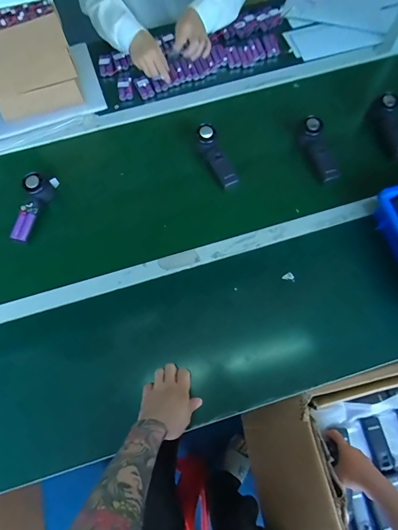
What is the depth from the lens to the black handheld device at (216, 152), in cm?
75.7
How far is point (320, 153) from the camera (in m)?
0.719
